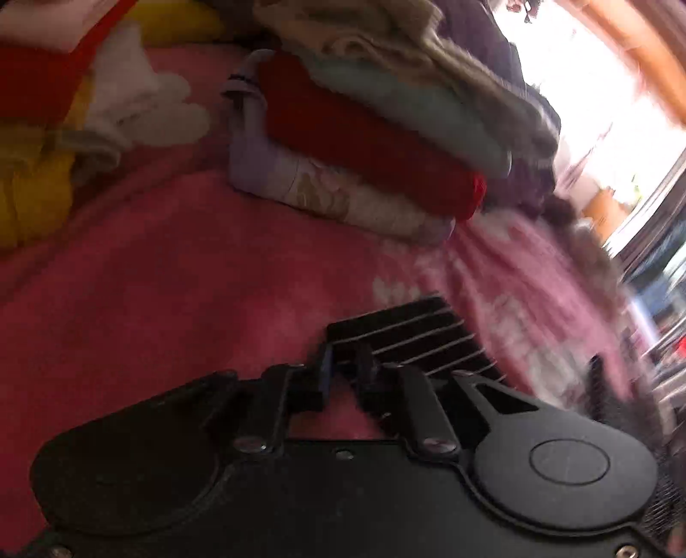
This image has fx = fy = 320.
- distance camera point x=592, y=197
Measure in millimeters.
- Somewhere near 2682 mm.
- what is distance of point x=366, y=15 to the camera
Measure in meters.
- The depth is 0.119 m.
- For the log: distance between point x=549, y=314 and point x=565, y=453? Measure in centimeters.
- Close to 34.8 cm.
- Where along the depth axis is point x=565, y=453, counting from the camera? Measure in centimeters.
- Somewhere near 4.9 cm.
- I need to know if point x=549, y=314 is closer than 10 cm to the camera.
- no
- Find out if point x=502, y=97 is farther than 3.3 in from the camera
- yes
